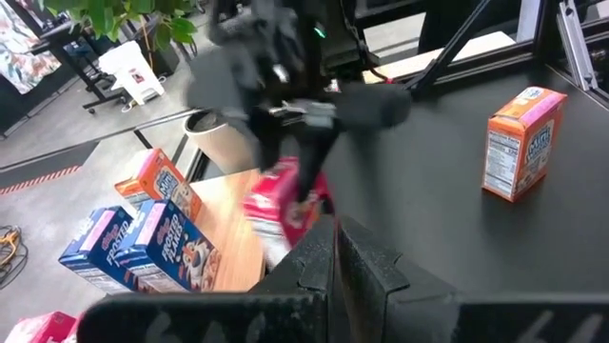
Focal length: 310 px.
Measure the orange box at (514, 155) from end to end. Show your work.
Real size ~ 13.7 cm
Edge pixels: (503, 197), (534, 87)
Apparent size = sqrt((534 - 503)**2 + (197 - 87)**2) = 114 px
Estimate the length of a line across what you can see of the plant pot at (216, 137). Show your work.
Real size ~ 14.0 cm
Edge pixels: (193, 114), (247, 169)
Apparent size = sqrt((247 - 193)**2 + (169 - 114)**2) = 77 px
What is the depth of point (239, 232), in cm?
44.8
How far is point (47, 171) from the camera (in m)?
3.149
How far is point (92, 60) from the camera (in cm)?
385.0
